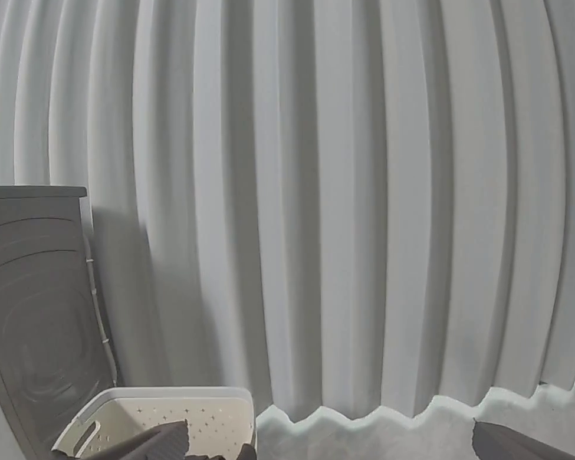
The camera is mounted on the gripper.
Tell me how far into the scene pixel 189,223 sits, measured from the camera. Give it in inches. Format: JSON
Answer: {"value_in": 39.1}
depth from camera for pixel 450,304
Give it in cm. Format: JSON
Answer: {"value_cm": 89.7}
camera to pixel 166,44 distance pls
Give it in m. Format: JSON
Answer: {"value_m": 0.903}
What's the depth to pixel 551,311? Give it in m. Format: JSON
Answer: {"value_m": 0.781}
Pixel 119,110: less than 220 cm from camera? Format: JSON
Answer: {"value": true}
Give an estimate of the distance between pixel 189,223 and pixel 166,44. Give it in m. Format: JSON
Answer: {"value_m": 0.592}
